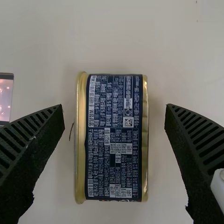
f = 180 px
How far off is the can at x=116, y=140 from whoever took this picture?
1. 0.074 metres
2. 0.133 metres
2
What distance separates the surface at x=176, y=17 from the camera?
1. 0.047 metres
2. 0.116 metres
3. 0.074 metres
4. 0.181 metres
4
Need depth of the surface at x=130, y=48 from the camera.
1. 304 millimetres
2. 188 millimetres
2
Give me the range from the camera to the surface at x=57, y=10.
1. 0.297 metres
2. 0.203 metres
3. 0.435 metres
2
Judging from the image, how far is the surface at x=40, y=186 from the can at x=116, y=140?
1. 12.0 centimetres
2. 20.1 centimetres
1
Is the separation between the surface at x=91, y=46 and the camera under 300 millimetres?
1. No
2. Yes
2
